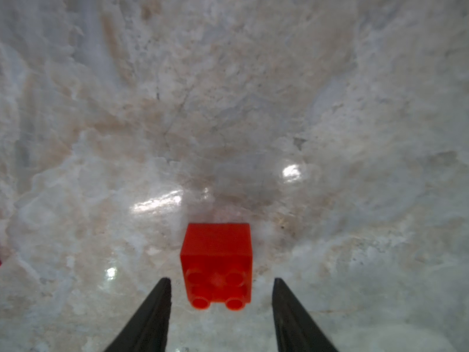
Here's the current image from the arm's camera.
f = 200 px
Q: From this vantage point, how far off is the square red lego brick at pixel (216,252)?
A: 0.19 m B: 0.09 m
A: B
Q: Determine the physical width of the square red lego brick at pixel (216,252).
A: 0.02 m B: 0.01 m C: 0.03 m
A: C
